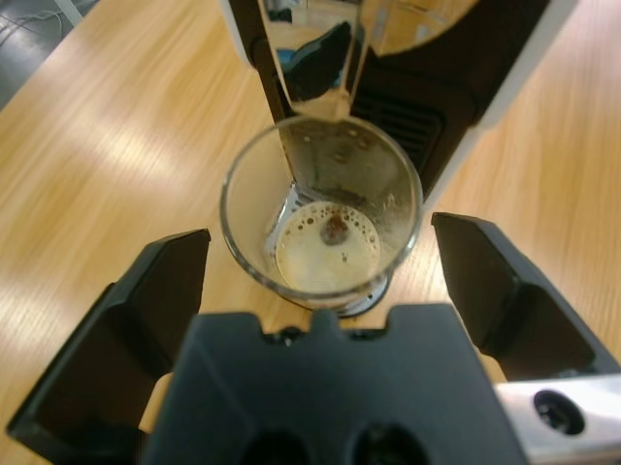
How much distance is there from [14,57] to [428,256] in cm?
222.9

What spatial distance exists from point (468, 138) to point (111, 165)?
0.885 ft

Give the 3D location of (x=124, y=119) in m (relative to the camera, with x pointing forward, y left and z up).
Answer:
(0.259, 0.174, 0.119)

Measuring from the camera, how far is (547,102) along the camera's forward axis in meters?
0.237

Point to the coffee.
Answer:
[325, 256]

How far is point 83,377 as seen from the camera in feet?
0.201

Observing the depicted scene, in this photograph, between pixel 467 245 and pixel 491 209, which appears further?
pixel 491 209

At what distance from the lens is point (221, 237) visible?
218 mm

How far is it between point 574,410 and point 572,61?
0.340 meters

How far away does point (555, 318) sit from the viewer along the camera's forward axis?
0.214 ft

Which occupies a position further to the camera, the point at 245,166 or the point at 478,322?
the point at 245,166

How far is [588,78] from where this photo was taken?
24.3cm

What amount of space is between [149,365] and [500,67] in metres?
0.132

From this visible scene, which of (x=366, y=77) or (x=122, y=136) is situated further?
(x=122, y=136)

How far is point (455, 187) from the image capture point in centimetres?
21.8

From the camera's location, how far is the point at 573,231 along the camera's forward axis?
202 millimetres

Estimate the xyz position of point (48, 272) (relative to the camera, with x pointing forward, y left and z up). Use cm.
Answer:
(21.6, 20.5, -1.6)

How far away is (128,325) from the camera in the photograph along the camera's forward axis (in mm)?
74

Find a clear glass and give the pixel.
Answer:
(253,208)
